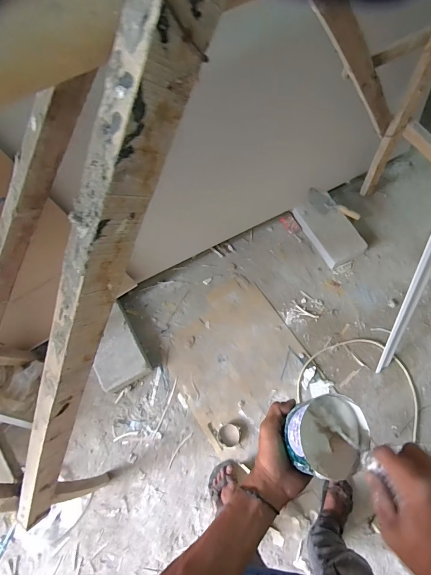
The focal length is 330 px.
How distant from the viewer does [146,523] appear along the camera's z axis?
1251 millimetres

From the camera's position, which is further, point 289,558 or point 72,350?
point 289,558

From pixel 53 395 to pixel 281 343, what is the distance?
42.77 inches

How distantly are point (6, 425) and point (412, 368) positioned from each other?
1703 millimetres

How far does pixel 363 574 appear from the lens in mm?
664

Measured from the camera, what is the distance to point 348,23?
75.1cm

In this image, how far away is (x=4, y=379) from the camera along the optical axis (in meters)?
1.40

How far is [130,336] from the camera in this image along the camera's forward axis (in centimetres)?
151.4

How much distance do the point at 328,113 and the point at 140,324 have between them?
1311mm

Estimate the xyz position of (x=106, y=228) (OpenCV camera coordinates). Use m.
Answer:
(-0.111, -0.059, 0.355)

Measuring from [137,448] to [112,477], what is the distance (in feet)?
0.45

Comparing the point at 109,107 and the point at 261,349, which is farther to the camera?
the point at 261,349

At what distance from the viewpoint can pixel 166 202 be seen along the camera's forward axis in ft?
4.83

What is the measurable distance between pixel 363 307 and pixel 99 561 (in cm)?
145.7

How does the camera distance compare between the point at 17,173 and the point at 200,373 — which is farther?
the point at 200,373

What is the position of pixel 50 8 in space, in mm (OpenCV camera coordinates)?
(-115, -197, 253)

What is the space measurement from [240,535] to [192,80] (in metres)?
0.49

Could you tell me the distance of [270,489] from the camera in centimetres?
42.1

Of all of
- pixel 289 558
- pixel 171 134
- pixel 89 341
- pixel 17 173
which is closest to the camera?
pixel 171 134

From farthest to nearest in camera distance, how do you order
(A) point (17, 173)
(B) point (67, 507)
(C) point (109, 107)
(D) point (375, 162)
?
(D) point (375, 162) > (B) point (67, 507) > (A) point (17, 173) > (C) point (109, 107)

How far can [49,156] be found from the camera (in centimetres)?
67.7

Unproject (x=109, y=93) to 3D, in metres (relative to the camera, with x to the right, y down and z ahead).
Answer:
(-0.086, -0.159, 0.288)

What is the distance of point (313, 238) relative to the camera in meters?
1.63
